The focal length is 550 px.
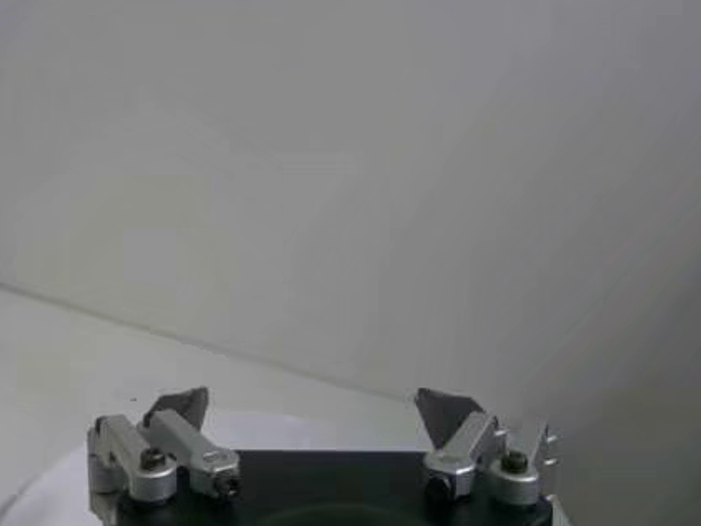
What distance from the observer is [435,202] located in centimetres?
55.4

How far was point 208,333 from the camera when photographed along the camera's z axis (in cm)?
59.1

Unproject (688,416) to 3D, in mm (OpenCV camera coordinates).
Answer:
(333, 153, 578)

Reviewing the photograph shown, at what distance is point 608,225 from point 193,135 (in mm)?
418

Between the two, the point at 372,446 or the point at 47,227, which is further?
the point at 47,227

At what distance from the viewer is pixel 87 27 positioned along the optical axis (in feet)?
1.776

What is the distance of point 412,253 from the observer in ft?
1.852

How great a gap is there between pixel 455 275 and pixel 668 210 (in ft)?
0.659

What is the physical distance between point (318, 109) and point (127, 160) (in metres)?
0.212

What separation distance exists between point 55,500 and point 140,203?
35.7cm

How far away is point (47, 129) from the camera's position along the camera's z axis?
1.840 feet

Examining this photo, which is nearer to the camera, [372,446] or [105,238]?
[372,446]

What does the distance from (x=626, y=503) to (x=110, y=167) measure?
2.139ft

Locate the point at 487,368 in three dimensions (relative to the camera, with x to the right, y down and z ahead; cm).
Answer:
(13.9, 10.9, 58.2)

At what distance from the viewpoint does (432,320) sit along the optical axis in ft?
1.890

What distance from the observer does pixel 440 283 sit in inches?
22.38

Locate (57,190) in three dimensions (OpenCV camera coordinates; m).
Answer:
(-0.325, -0.081, 0.572)

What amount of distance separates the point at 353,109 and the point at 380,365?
26.6 cm

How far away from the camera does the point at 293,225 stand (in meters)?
0.565

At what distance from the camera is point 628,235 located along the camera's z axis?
1.799 ft

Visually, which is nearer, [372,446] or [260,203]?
[372,446]
